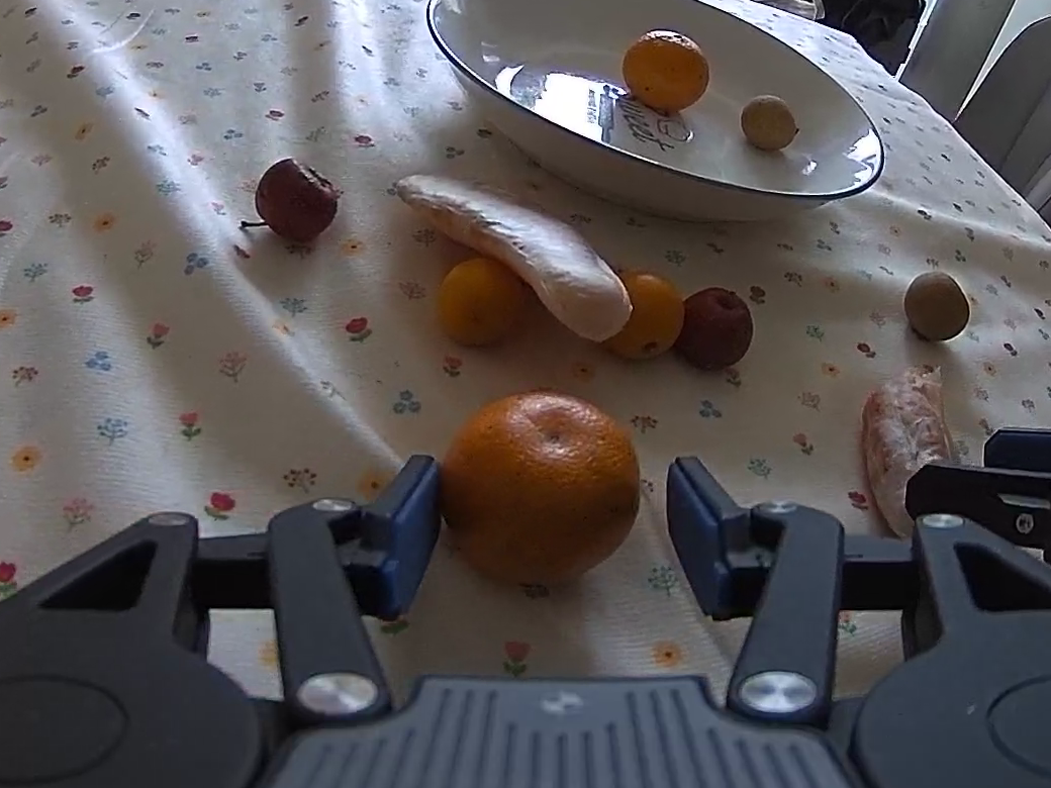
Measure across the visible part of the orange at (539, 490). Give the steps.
True size ≈ 3.8 cm
Edge pixels: (539, 391), (539, 583)
Size in the image = 583 - 391 = 192 px
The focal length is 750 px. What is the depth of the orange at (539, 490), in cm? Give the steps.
Depth = focal length · true size / size in the image = 750 · 3.8 / 192 = 14.8 cm
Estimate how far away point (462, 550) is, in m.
0.146
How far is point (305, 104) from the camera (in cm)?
28.4
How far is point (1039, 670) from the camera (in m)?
0.054
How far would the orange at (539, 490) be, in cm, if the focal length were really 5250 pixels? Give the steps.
Depth = focal length · true size / size in the image = 5250 · 3.8 / 192 = 103.9 cm
